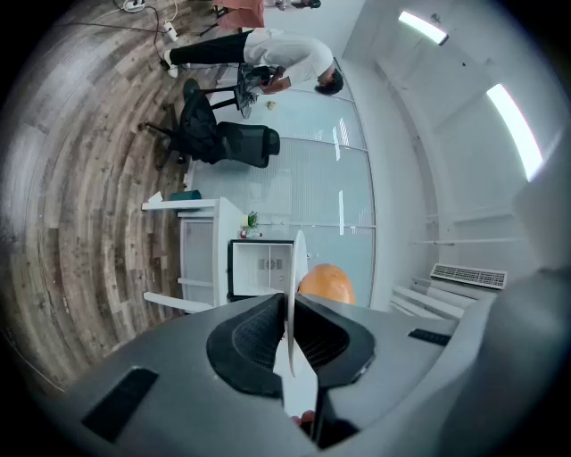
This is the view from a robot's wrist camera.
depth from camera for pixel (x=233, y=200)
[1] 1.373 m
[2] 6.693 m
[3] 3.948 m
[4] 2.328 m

[1]

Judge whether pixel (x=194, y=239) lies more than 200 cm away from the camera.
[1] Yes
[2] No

[2]

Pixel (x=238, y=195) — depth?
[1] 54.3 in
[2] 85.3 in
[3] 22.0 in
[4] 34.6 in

[1]

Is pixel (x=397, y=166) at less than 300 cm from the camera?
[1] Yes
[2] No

[1]

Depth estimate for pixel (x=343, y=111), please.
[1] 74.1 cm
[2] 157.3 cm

[2]

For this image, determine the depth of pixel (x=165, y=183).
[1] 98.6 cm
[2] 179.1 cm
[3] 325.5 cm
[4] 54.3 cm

[1]

